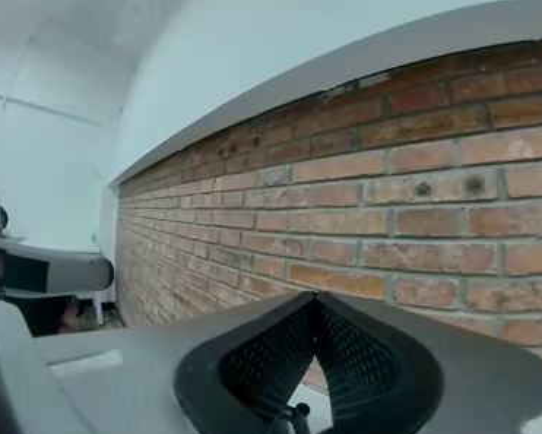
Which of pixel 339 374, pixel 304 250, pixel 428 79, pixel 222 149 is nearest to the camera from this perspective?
pixel 339 374

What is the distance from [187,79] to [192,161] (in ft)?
1.099

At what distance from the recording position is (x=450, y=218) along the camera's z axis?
0.891ft

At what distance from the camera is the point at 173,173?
1.088 meters

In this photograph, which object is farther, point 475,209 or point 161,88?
point 161,88

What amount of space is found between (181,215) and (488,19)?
1099 mm

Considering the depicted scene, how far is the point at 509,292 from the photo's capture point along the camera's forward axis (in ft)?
0.660

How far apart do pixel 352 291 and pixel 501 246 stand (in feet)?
0.879

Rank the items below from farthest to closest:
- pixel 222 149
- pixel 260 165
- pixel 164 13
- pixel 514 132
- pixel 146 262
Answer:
pixel 164 13, pixel 146 262, pixel 222 149, pixel 260 165, pixel 514 132

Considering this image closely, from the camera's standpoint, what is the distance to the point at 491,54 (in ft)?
0.635

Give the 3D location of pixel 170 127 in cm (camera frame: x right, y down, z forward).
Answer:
(-39.2, -32.3, 78.3)

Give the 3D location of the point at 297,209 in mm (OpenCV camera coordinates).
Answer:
(59, -16, 503)

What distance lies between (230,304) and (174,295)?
0.451 m

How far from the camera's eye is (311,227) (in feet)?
1.535

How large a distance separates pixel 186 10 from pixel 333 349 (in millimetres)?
1795

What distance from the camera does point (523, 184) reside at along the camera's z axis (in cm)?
18.7

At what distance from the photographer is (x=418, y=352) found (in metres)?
0.052

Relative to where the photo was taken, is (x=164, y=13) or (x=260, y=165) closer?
(x=260, y=165)

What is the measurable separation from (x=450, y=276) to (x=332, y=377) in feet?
1.010

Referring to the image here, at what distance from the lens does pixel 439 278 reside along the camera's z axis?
282 mm

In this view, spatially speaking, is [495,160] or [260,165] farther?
[260,165]

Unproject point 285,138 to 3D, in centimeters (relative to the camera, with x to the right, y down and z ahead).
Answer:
(3.3, -20.2, 54.1)

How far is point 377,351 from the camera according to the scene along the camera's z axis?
0.062m
